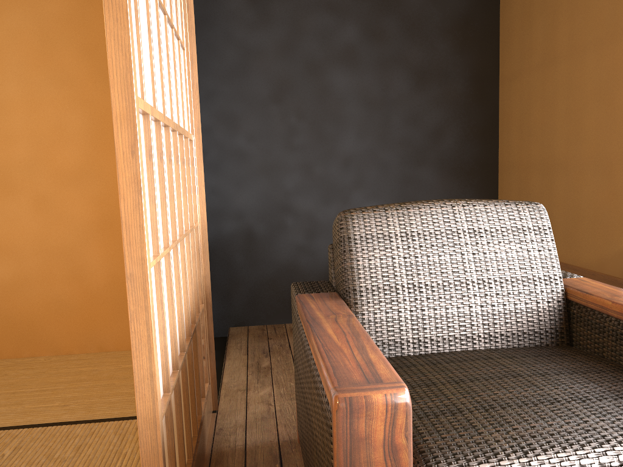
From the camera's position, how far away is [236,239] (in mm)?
3055

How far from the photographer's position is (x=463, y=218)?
4.95 feet

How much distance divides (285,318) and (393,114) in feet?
4.36

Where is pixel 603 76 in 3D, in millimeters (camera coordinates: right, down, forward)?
(1191, -682, 2198)

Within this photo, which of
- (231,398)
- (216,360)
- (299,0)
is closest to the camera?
(231,398)

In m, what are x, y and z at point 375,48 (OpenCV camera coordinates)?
(0.36, -1.09, 3.01)

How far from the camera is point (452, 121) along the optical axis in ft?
10.2

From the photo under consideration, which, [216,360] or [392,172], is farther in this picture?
[392,172]

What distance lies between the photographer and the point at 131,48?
0.90 m

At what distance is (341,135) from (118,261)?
1.38 meters

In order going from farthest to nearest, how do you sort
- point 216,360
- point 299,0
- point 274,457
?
1. point 299,0
2. point 216,360
3. point 274,457

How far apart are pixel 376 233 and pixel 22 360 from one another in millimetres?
2072

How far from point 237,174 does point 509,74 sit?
5.27 ft

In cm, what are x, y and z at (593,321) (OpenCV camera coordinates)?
(72, 20, 139)

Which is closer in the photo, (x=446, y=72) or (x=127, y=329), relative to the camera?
(x=127, y=329)

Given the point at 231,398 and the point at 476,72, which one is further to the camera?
the point at 476,72

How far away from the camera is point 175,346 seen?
4.13 feet

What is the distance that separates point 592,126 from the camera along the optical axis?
89.9 inches

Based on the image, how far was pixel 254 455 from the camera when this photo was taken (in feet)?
5.51

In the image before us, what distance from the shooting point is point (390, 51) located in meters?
3.02

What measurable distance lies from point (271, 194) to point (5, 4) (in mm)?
1547

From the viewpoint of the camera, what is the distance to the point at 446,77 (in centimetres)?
307

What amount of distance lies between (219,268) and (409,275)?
180 cm
